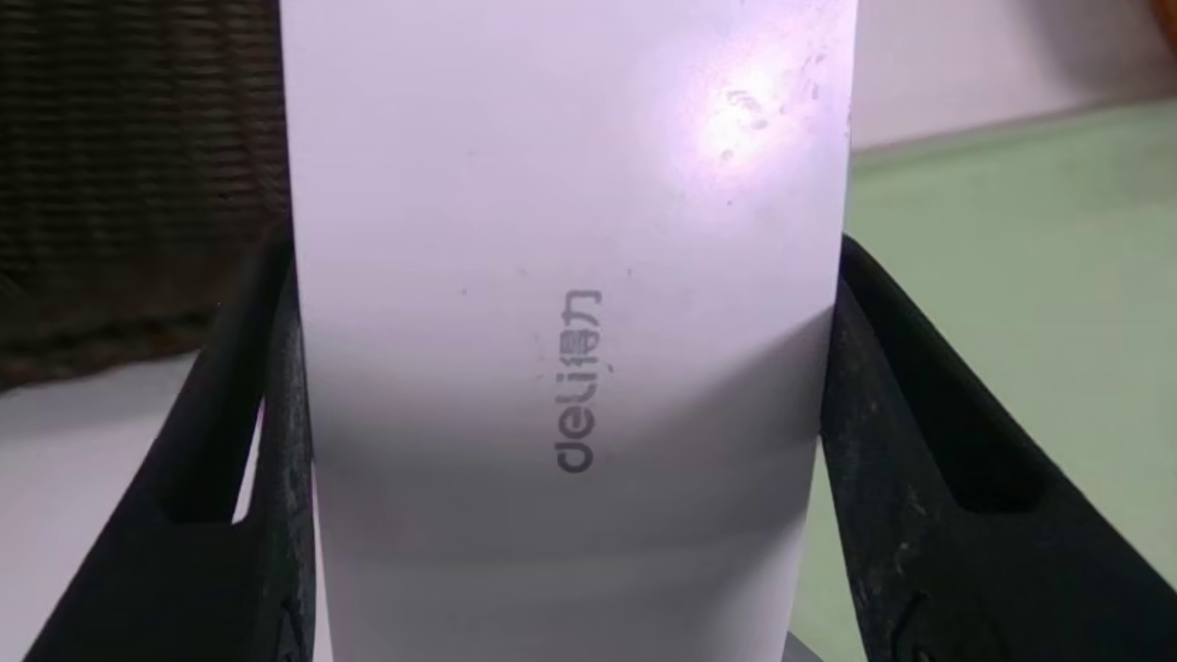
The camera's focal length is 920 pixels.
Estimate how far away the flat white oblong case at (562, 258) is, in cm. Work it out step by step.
Physical size ≈ 6.8 cm
Endpoints: (296, 258), (838, 258)
Size in pixels = 838 - 296 = 542 px
Distance = focal length · physical size / size in pixels = 920 · 6.8 / 542 = 11.5 cm
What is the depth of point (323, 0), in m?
0.104
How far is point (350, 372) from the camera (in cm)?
11.6
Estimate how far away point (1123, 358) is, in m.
0.367
